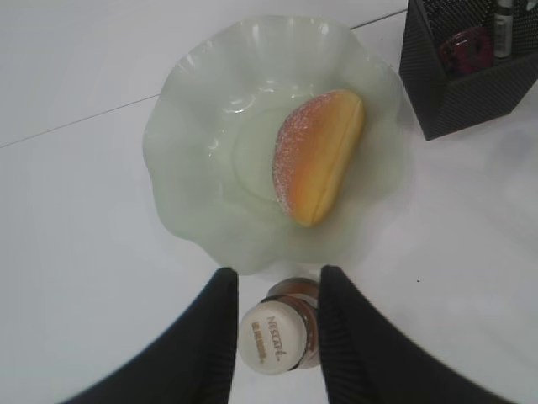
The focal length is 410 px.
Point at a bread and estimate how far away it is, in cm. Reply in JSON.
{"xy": [320, 134], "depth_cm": 31.7}
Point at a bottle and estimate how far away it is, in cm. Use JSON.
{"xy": [277, 336], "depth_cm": 18.9}
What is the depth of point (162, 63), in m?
0.439
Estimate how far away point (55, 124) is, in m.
0.456
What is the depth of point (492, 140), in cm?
34.4
